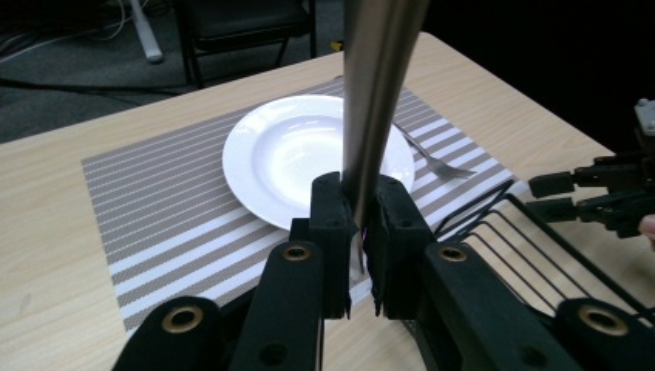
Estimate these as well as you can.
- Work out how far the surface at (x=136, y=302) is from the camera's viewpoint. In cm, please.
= 28.9
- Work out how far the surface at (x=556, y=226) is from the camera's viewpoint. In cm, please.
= 38.2
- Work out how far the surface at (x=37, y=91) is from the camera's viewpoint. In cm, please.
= 136.1
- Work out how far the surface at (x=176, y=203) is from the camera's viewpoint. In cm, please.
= 35.7
